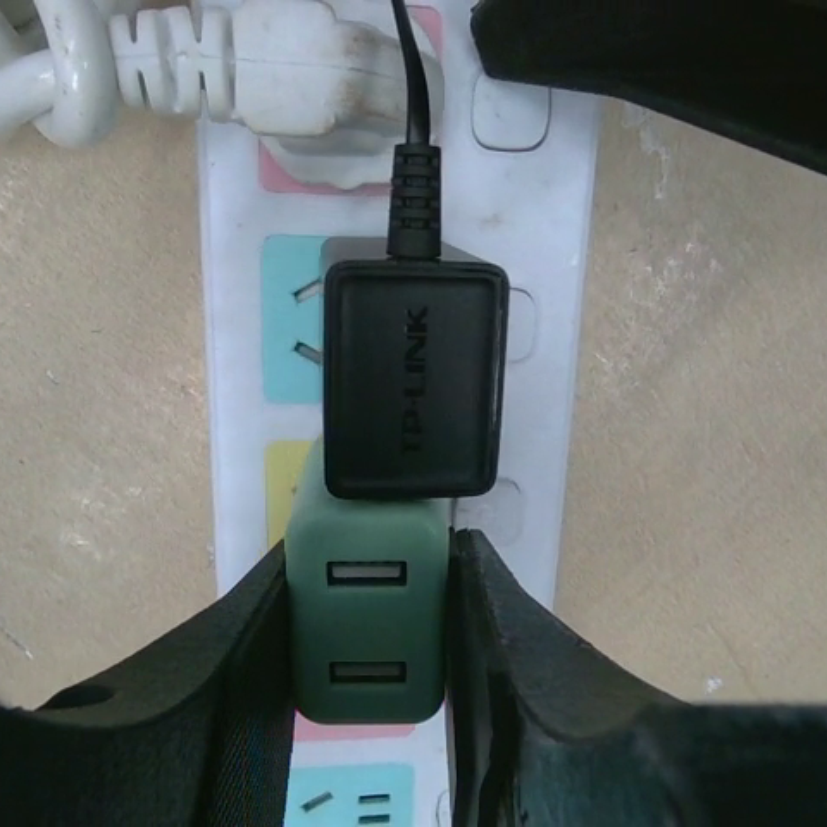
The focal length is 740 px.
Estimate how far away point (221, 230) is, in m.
0.155
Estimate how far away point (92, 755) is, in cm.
4.2
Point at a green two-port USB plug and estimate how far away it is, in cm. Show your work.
Pixel: (367, 596)
Opposite edges: (286, 581), (445, 581)
Apparent size = 445 − 286 = 159 px
Physical size ≈ 2.5 cm
Distance = focal length × physical size ÷ apparent size = 740 × 2.5 ÷ 159 = 11.6 cm
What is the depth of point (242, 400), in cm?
16.5
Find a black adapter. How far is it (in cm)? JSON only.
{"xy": [410, 383], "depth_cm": 10.7}
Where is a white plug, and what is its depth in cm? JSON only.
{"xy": [288, 78], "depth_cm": 11.0}
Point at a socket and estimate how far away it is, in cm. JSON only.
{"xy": [555, 259], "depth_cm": 15.4}
